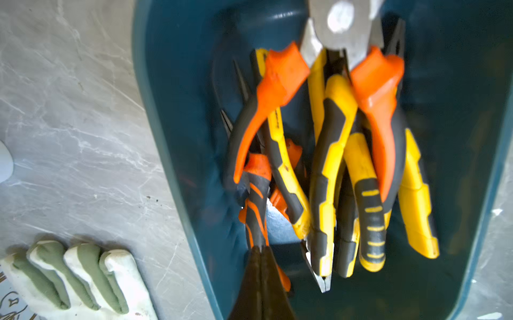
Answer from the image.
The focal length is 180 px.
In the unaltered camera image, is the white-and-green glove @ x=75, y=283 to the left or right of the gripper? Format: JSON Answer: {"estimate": "left"}
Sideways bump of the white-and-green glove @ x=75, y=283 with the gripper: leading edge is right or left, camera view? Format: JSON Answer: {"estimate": "left"}
